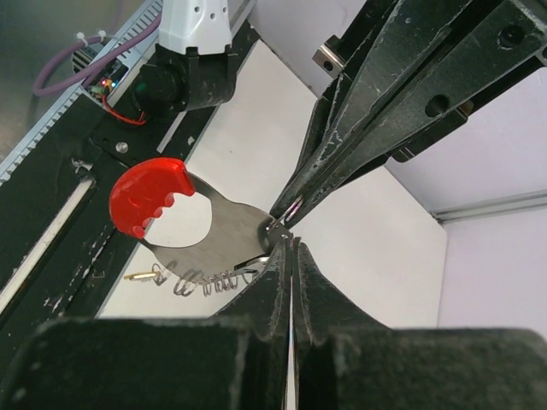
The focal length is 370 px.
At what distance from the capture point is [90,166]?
444mm

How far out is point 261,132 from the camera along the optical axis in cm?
63.0

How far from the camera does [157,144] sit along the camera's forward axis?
0.500 m

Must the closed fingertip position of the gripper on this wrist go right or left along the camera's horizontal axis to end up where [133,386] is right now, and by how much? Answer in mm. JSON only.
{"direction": "left", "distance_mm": 19}

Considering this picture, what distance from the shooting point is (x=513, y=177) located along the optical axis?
2.659 ft

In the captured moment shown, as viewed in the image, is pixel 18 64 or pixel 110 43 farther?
pixel 110 43

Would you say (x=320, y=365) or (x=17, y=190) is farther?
(x=17, y=190)

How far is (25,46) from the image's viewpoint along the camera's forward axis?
1.395 feet

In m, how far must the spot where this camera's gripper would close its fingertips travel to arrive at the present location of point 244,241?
0.034

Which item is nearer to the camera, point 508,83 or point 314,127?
point 508,83

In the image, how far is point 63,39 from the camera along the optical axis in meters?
0.452

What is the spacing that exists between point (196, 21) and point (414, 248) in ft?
2.309

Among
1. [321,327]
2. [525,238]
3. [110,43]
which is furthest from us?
[525,238]

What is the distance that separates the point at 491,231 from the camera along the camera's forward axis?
88.7cm

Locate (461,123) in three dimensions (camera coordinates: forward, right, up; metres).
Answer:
(0.167, 0.088, 0.038)

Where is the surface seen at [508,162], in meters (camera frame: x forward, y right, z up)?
(0.782, 0.520, 0.094)

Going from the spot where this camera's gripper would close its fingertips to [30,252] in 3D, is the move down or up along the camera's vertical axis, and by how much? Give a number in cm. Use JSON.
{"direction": "down", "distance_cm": 3.2}

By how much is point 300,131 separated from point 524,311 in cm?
59.9

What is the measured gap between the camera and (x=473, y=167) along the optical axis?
2.720ft

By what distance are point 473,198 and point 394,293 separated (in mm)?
359

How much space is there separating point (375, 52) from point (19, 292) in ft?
1.340

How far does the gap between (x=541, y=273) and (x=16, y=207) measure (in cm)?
92.2

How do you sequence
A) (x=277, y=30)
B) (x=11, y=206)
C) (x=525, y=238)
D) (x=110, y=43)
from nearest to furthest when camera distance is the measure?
1. (x=11, y=206)
2. (x=110, y=43)
3. (x=277, y=30)
4. (x=525, y=238)

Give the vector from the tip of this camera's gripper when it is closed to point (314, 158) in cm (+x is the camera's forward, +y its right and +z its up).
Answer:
(0.7, 1.0, 3.7)

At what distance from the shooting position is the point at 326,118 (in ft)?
0.627

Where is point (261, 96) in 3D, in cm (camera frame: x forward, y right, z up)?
(64.5, -2.1, 18.8)

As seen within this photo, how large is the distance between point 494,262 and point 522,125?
328 millimetres
